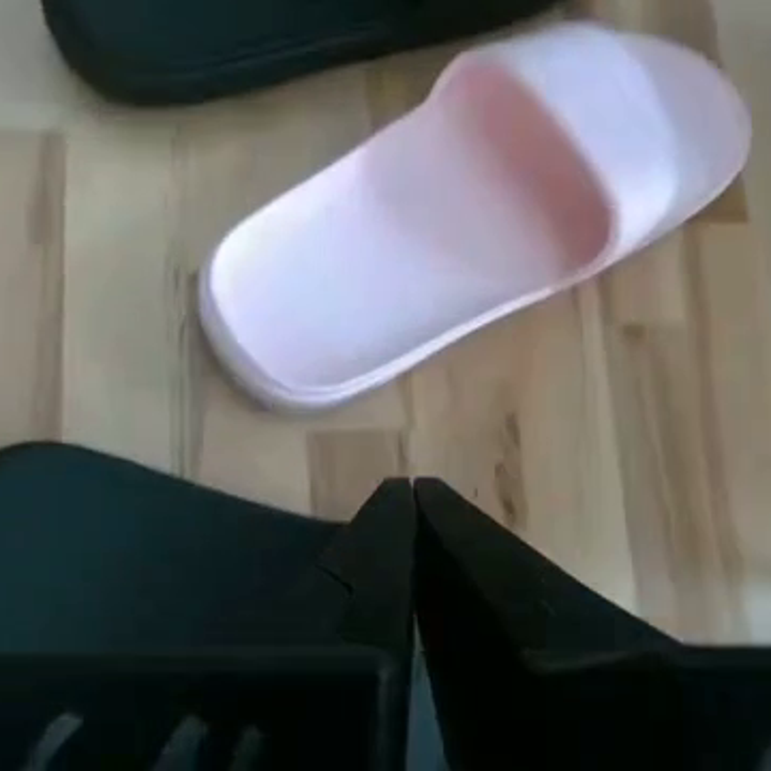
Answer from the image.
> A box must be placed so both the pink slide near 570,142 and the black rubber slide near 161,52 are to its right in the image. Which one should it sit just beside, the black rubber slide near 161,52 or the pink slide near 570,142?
the black rubber slide
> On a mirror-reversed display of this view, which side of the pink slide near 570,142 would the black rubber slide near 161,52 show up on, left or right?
right
